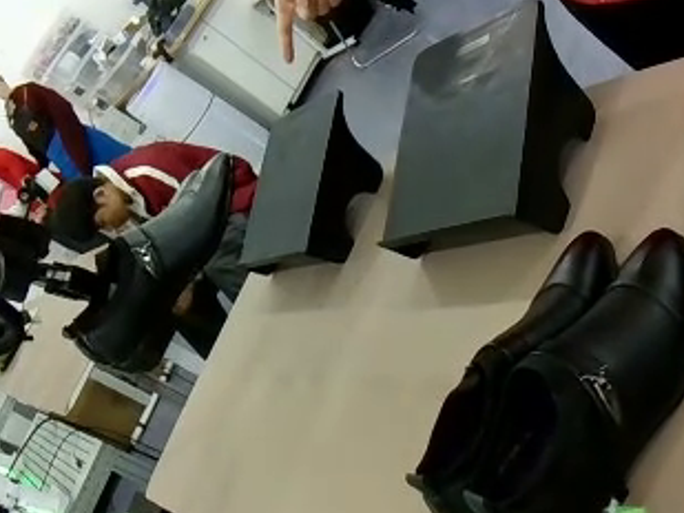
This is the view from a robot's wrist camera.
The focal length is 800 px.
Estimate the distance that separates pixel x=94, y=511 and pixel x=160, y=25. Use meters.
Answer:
3.324 m
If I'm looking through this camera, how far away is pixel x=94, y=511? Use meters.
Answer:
1.995 m
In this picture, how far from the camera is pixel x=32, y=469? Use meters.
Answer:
2.412 m
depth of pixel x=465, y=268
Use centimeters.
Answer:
83.9 cm
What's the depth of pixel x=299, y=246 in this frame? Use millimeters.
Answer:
1056 mm
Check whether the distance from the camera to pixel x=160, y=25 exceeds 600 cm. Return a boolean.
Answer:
false
